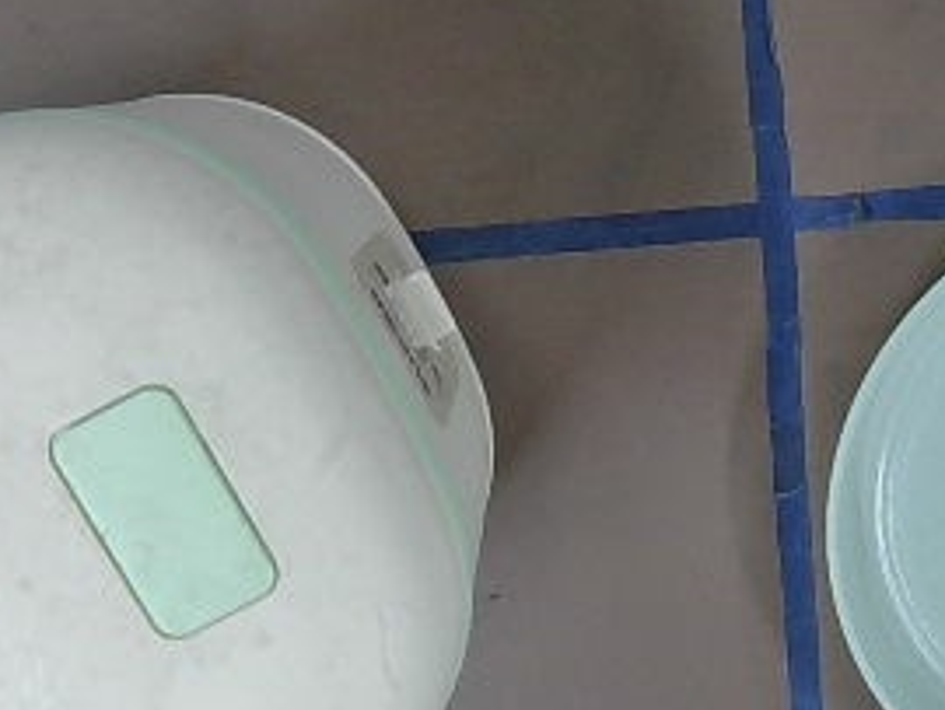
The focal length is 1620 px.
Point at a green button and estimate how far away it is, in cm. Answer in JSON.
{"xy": [134, 463], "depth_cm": 29.7}
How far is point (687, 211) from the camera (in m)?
0.479
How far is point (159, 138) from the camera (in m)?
0.312
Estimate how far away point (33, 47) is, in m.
0.465
